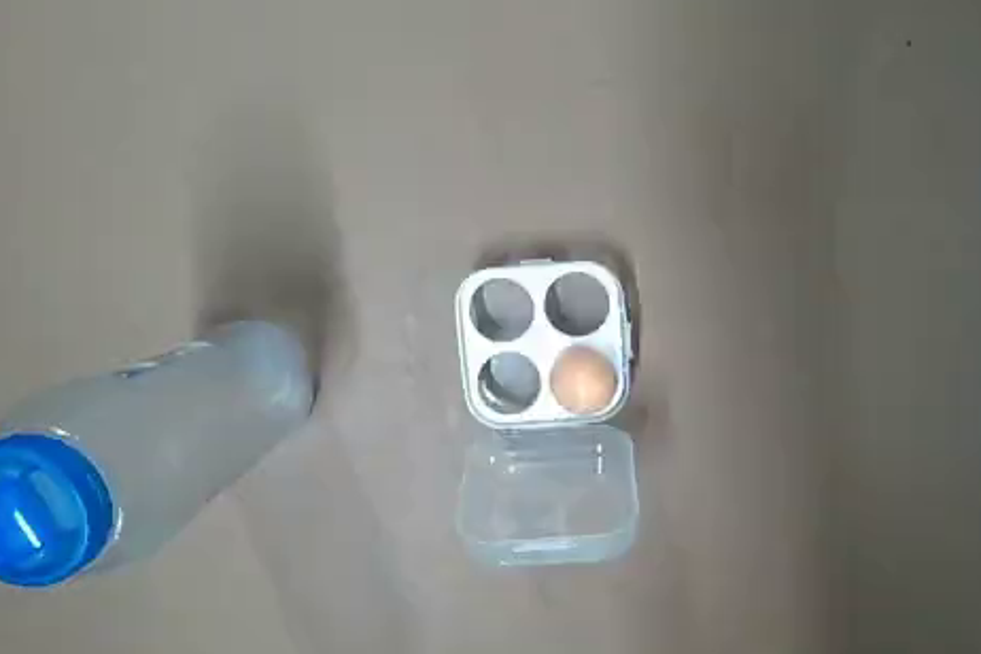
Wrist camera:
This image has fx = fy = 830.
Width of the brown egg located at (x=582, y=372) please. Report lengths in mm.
Around 41 millimetres, I'd say.
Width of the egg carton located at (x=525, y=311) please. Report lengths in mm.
Around 108 millimetres, I'd say.
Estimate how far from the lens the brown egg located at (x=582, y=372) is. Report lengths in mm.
I'd say 507 millimetres.
